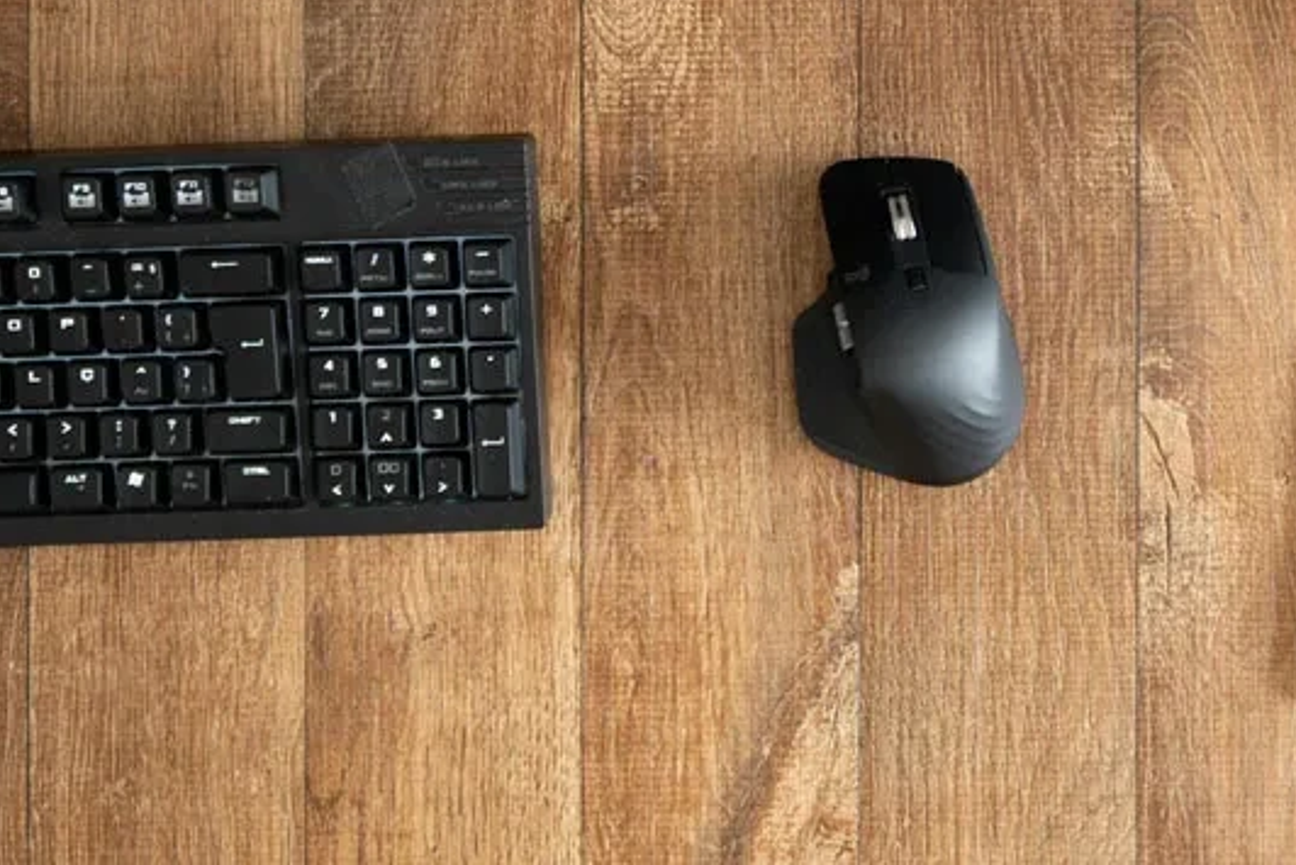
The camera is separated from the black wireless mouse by one hundred four centimetres.
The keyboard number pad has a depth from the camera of one hundred five centimetres.
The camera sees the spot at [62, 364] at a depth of one hundred six centimetres.
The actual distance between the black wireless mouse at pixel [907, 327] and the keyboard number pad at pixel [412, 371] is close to eighteen centimetres.
